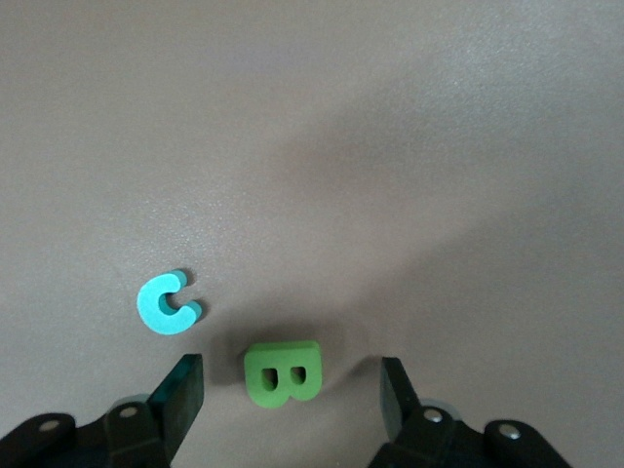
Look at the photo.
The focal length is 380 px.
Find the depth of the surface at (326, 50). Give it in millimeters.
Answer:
146 millimeters.
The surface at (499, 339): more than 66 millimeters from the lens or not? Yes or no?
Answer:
Yes.
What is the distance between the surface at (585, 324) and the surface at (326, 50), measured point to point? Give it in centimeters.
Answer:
15.2 centimeters.
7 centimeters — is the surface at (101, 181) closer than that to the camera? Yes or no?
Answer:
No.
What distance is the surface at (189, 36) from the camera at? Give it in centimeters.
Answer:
14.7 centimeters.
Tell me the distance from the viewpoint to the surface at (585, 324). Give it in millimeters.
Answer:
154 millimeters.
